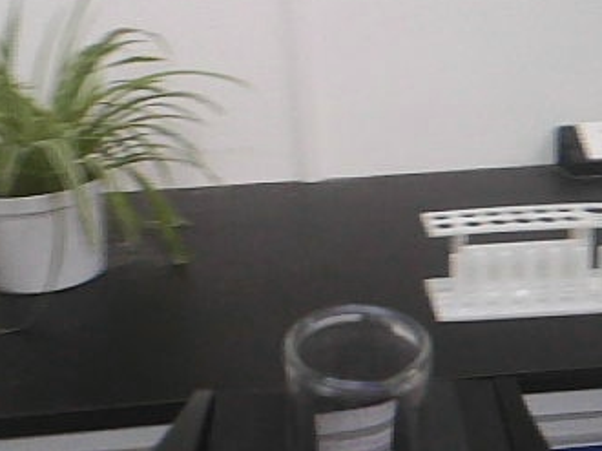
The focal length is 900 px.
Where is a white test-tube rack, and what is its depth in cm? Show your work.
Pixel: (562, 274)
Edge pixels: (525, 207), (531, 316)
Span in pixels = √((531 − 525)² + (316 − 207)²) = 109 px
Real span ≈ 12.5 cm
Depth = focal length × real span ÷ span in pixels = 900 × 12.5 ÷ 109 = 103.2 cm
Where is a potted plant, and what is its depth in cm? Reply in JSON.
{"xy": [55, 146], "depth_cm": 97.0}
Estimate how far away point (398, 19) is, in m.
1.47
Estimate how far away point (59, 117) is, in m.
1.09
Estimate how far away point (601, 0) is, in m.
1.49
